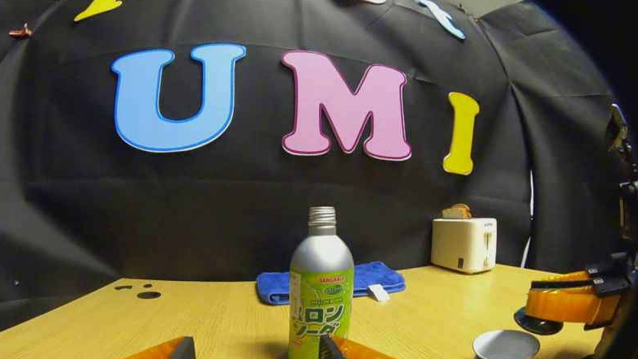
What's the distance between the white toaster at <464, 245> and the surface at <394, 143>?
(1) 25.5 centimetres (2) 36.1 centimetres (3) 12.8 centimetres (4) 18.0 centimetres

(2)

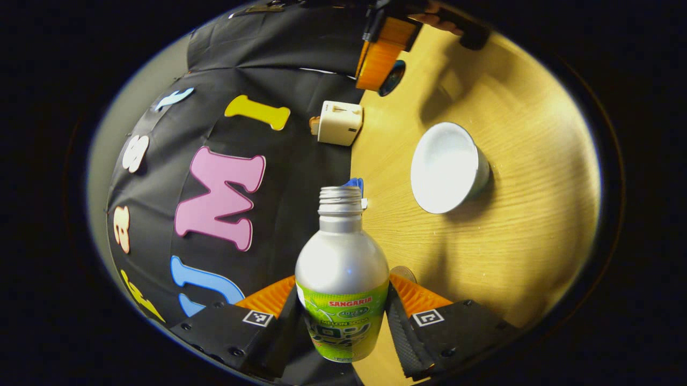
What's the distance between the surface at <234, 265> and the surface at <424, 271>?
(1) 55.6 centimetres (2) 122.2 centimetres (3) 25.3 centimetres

(1)

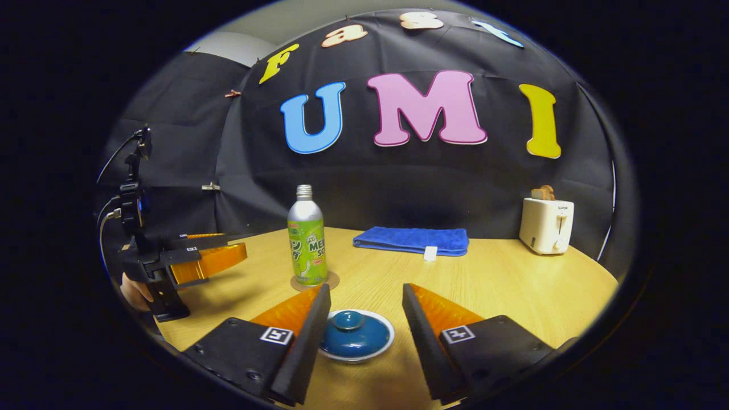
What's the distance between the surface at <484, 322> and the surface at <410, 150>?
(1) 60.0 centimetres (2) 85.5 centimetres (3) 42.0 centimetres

(1)

